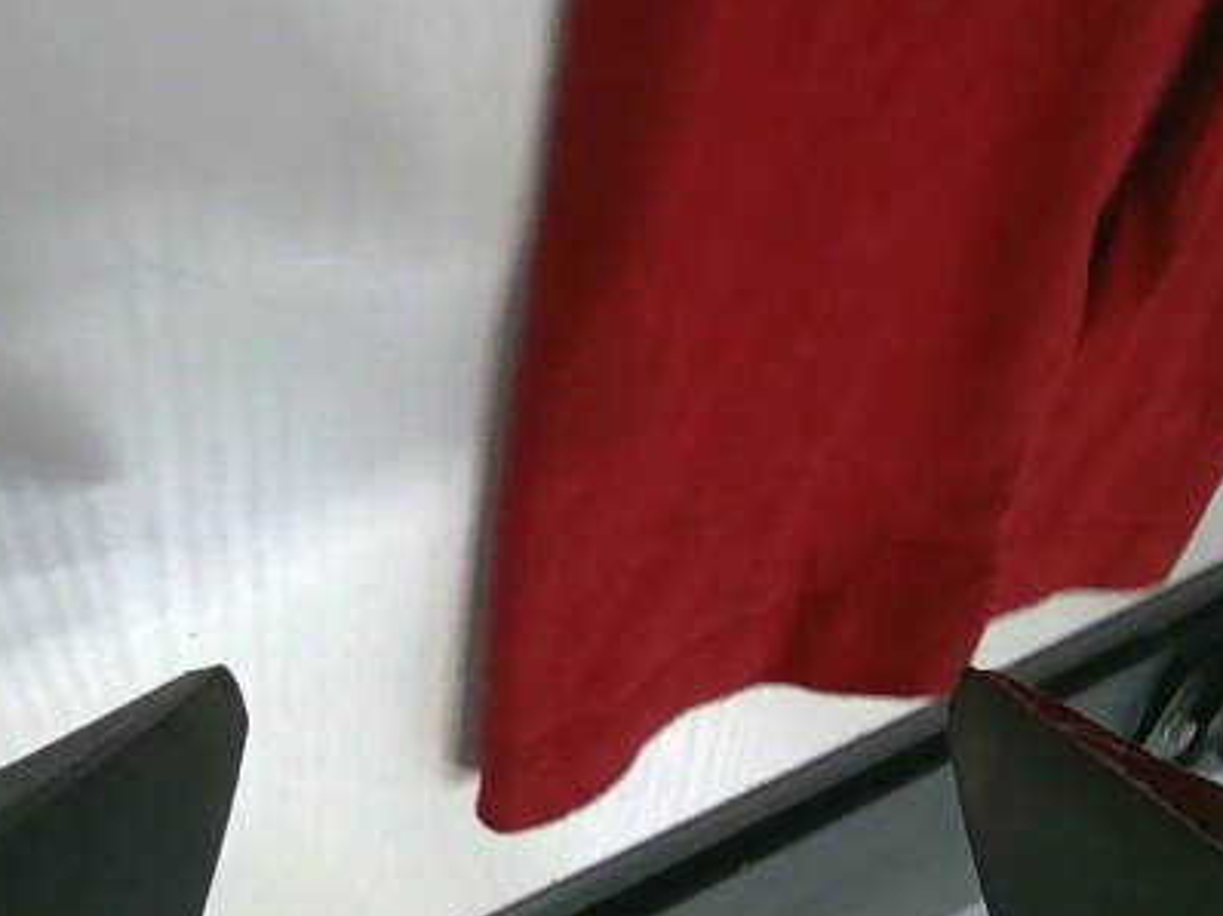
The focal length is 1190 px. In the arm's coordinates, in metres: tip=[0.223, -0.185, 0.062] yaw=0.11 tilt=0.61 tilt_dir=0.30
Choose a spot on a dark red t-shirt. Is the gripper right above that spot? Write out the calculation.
Dark red t-shirt: at (987, 127)
Going straight down, the gripper lands at: (419, 488)
Offset right in the image ≈ 0.105 m
Offset up in the image ≈ 0.032 m
Image right, in the arm's axes = (cos(yaw), sin(yaw)) = (cos(0.11), sin(0.11)) = (0.994, 0.110)
Image up, in the arm's axes = (-sin(yaw), cos(yaw)) = (-0.110, 0.994)
Move = offset right * image right + offset up * image up = 0.105 * (0.994, 0.110) + 0.032 * (-0.110, 0.994) = (0.101, 0.043) m
Goal = tip + move = (0.223, -0.185) + (0.101, 0.043) = (0.324, -0.142) m
Distance to move = sqrt(0.101^2 + 0.043^2) = 0.110 m
Lined up (within 0.02 m)? 0.110 >= 0.02, so no
